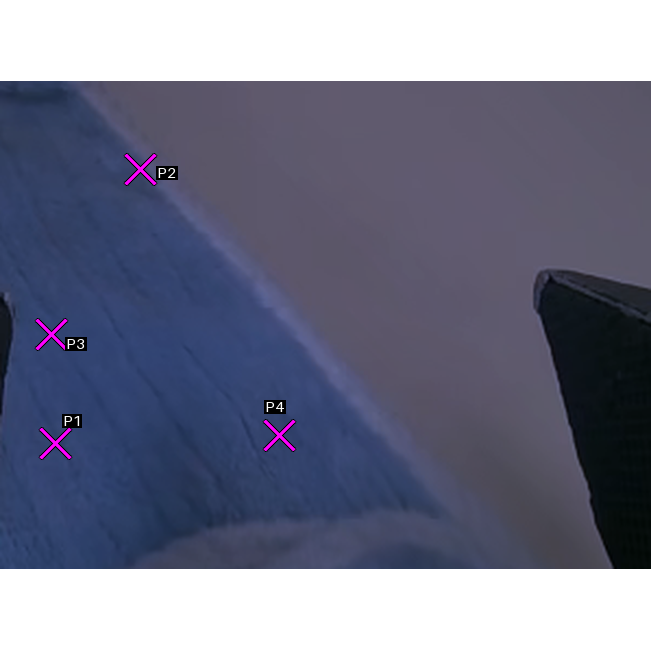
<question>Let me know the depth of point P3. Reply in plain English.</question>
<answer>Point P3 sits 0.182 meters from the camera.</answer>
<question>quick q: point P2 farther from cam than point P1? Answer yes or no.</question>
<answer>yes</answer>
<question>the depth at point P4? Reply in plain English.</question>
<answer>Point P4 has a depth from the camera of 0.184 meters.</answer>
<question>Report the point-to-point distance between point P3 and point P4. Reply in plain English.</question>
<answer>The 3D distance between point P3 and point P4 comes to 0.054 meters.</answer>
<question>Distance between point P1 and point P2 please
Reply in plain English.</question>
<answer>A string stretched from point P1 to point P2 would measure 0.097 meters.</answer>
